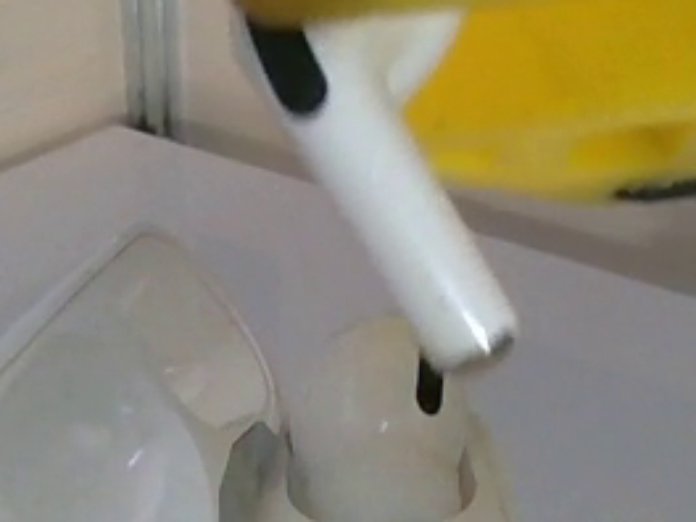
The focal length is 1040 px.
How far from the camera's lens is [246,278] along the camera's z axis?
64.0 cm

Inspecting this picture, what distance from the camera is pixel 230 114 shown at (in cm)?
88.3

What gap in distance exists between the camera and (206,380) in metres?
0.083

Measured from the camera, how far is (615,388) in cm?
54.7

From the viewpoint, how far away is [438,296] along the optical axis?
0.061 meters

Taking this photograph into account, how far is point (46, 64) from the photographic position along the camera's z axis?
81.0 cm

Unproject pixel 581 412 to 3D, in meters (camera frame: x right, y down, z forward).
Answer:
(0.118, 0.076, 0.528)

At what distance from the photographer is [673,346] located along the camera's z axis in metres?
0.582

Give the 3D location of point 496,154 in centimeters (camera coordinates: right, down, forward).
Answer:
(1.1, -0.8, 7.7)

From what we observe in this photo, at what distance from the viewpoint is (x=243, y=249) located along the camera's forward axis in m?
0.675

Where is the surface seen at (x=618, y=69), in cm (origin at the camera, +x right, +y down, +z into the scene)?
(2.0, -1.4, 7.6)

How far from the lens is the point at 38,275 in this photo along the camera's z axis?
0.636 metres

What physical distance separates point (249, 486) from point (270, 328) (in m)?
0.519
